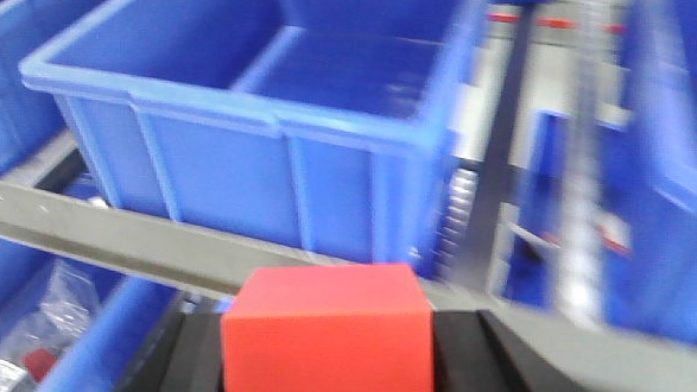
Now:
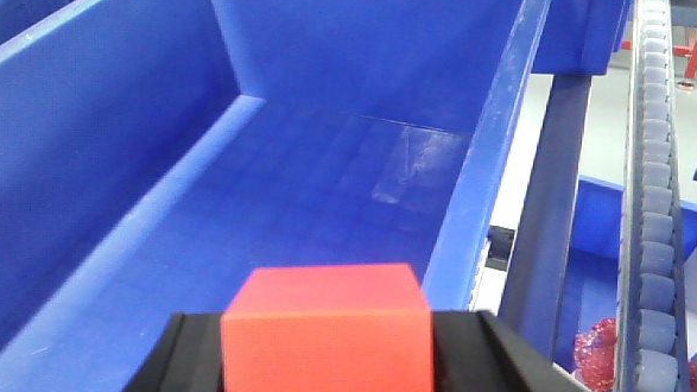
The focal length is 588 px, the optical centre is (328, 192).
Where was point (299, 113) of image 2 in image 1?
[333, 36]
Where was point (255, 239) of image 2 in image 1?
hidden
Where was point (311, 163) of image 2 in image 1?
[346, 65]
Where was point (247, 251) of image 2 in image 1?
hidden
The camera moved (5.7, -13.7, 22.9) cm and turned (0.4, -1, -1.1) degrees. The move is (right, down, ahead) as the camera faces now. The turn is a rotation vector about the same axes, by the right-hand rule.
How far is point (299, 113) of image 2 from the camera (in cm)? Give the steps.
Same point in image 1: (333, 36)
Lens distortion: small
With the camera's turn undone = (333, 36) rotated by (-0.4, 1, 1.1) degrees = (346, 41)
Parallax in y = 41 − 113 = -72 px
Pixels from centre = 41 − 192 = -151 px
Depth = (focal length × move down − pixels from centre × move ahead) / parallax = (588 × (-13.7) − (-151) × 22.9) / (-72) = (-8055.6 − (-3457.9)) / (-72) = -4597.7 / (-72) = 63.9 cm
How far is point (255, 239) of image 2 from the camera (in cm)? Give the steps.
Same point in image 1: hidden, so can't triangulate
Depth ≈ 49.3 cm
